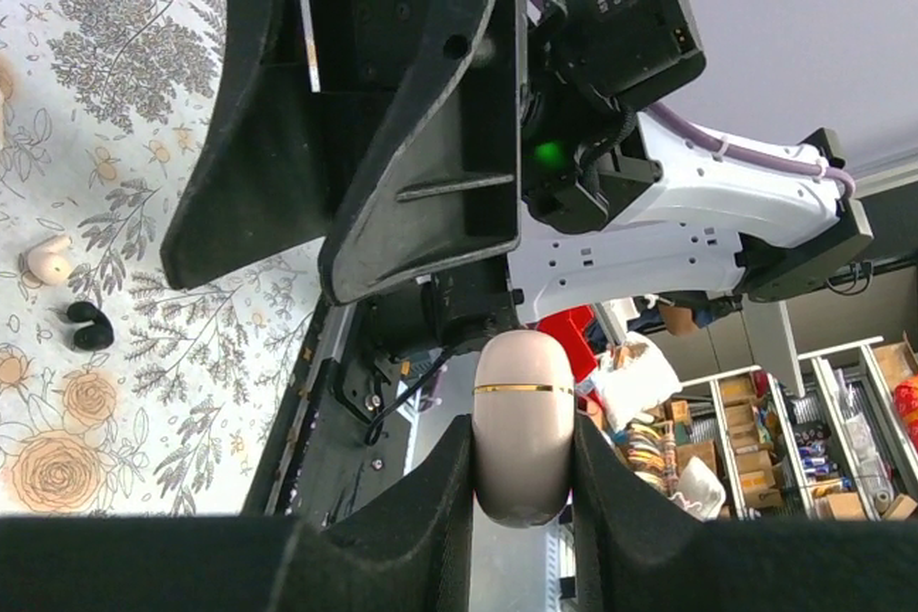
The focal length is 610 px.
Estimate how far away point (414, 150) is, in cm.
16.9
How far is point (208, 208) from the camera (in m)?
0.175
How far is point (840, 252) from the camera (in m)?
0.454
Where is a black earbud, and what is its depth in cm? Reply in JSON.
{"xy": [94, 336], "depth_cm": 31.3}
